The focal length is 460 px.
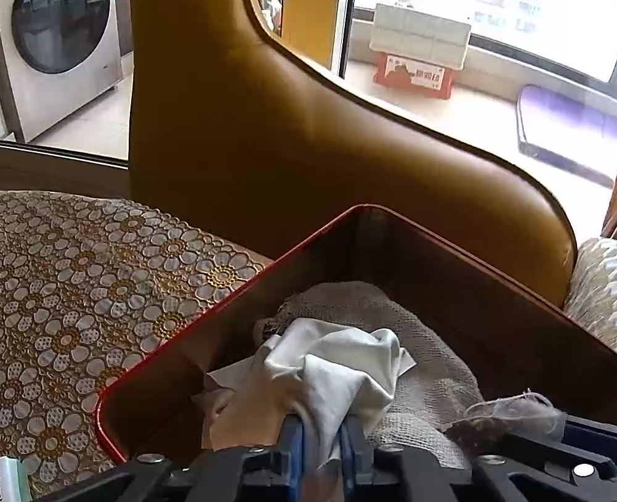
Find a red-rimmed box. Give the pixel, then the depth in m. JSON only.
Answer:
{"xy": [455, 253], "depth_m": 0.222}

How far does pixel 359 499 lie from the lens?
0.09 meters

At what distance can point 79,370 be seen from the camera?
23.2 cm

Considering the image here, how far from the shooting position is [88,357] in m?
0.24

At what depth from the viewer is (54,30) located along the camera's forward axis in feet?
4.39

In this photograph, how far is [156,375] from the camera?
0.585 feet

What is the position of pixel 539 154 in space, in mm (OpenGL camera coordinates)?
(874, 393, -1584)

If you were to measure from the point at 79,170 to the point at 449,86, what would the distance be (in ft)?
4.97

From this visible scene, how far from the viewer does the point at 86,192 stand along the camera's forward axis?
1.08 metres

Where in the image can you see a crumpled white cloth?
[337, 361]

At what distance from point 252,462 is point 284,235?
0.48 m

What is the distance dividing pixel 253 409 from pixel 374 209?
129 millimetres

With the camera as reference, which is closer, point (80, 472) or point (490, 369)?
point (80, 472)

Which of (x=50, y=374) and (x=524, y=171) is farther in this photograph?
(x=524, y=171)

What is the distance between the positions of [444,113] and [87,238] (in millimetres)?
1718

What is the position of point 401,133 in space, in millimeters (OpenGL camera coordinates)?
(106, 138, -516)

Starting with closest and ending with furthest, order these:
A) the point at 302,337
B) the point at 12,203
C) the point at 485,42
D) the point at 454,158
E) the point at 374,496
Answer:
1. the point at 374,496
2. the point at 302,337
3. the point at 12,203
4. the point at 454,158
5. the point at 485,42

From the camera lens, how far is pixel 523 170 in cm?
50.7

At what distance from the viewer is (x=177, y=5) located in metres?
0.49
